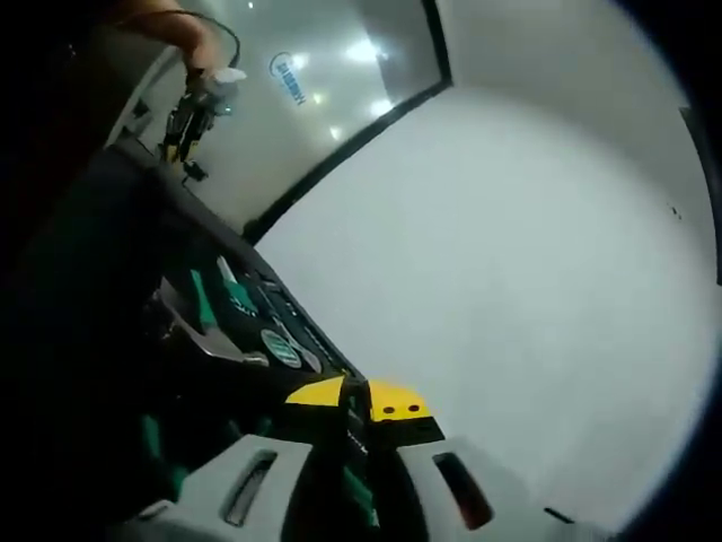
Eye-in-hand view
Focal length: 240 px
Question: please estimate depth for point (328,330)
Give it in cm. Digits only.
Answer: 68.7

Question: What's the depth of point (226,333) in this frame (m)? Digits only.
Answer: 0.161

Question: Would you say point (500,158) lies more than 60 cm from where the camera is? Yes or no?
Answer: yes

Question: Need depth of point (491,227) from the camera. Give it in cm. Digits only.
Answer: 66.4

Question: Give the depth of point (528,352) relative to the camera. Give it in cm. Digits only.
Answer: 47.8

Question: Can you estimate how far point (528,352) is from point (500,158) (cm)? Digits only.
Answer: 73.9

